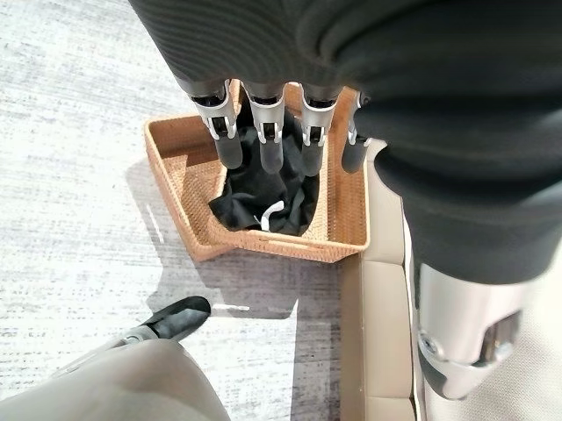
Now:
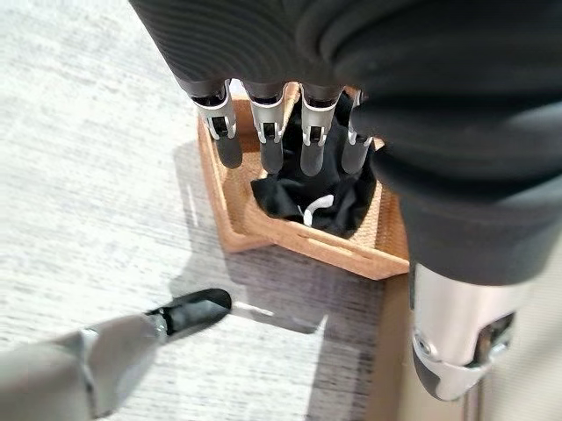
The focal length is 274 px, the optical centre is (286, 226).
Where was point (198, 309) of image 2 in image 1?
[179, 318]
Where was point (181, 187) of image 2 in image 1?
[140, 207]
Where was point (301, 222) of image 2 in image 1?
[260, 229]
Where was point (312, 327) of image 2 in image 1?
[286, 312]
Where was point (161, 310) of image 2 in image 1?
[145, 326]
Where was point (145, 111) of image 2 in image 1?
[88, 137]
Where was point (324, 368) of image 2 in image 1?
[302, 345]
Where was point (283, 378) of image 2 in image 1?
[267, 361]
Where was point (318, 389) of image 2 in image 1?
[300, 363]
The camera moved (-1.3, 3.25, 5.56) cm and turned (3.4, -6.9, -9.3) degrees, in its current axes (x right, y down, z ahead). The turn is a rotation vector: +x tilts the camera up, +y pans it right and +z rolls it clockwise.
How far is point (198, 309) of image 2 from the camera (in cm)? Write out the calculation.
Match in image 1: (179, 318)
Lens distortion: small
With the camera's turn undone = (179, 318) rotated by (-3.4, 6.9, 9.3) degrees = (199, 316)
Shift in y = 316 - 309 = 7 px, too small to triangulate
Estimated depth ≈ 48.7 cm
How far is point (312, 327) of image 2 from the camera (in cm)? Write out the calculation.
Match in image 1: (286, 312)
Lens distortion: small
With the camera's turn undone = (286, 312) rotated by (-3.4, 6.9, 9.3) degrees = (304, 332)
Shift in x = 304 - 312 = -8 px, too small to triangulate
Estimated depth ≈ 57.2 cm
